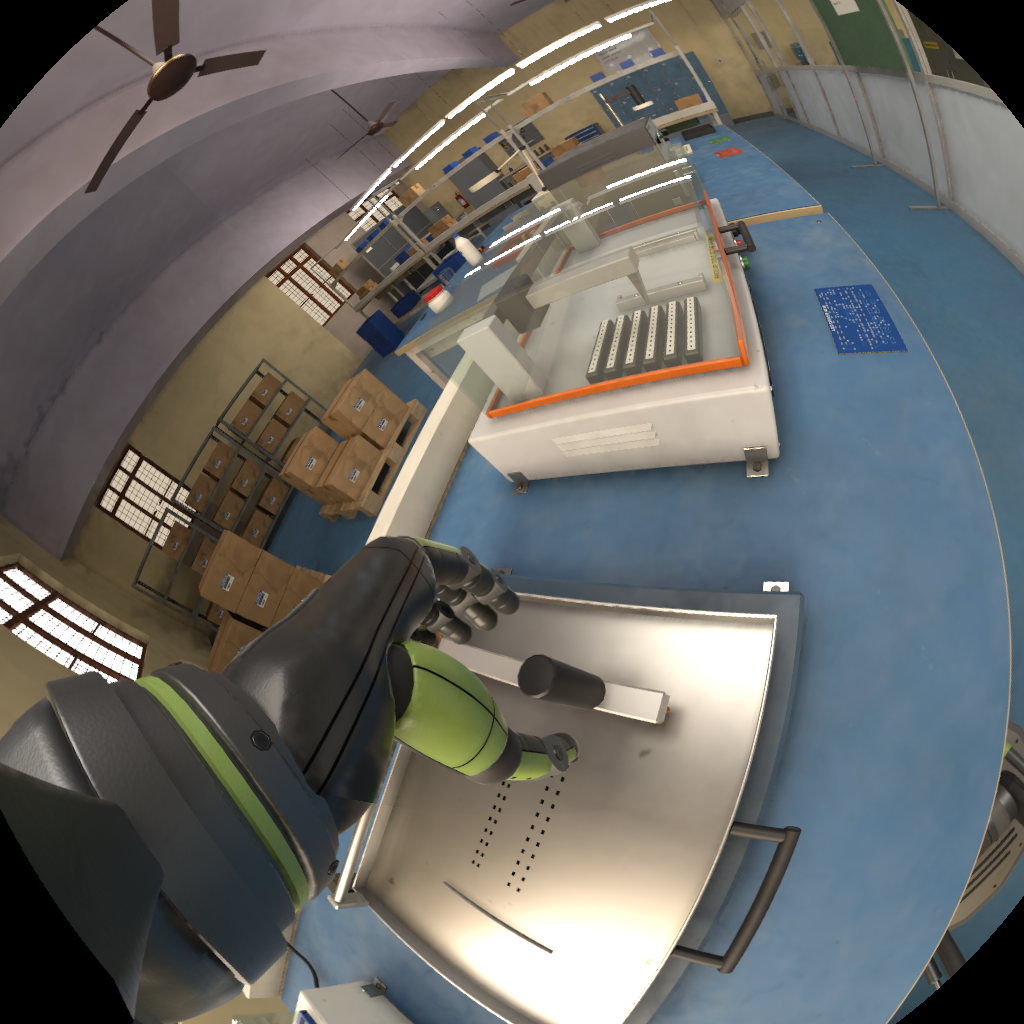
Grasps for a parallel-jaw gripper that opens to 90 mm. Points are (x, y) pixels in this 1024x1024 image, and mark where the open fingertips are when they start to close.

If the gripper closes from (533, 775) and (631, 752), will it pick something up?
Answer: No

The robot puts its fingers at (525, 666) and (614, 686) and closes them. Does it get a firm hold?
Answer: Yes

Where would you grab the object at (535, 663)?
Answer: [[569, 745], [584, 629]]

